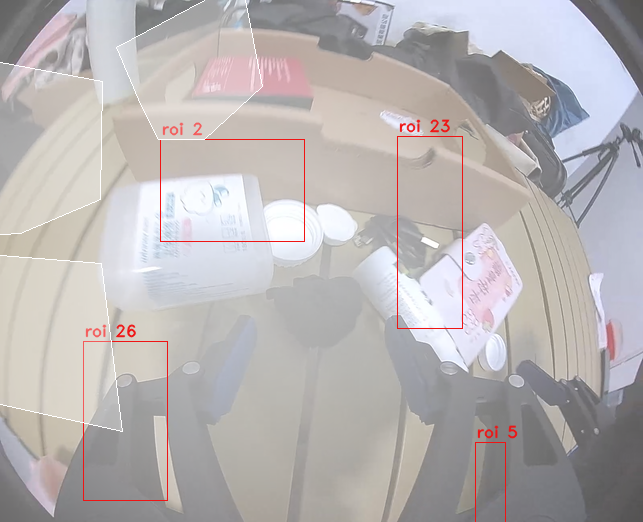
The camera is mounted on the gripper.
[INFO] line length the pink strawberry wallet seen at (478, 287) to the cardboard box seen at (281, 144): 16.1 cm
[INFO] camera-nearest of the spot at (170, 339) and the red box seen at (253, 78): the spot at (170, 339)
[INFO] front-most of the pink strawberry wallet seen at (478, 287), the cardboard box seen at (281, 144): the cardboard box
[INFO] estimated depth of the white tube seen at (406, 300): 12.5 cm
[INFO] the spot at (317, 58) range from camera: 22.5 cm
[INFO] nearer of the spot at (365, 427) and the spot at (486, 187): the spot at (365, 427)
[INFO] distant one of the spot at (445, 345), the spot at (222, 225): the spot at (445, 345)
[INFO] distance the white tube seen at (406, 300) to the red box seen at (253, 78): 21.6 cm
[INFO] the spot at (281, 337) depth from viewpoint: 12.6 cm
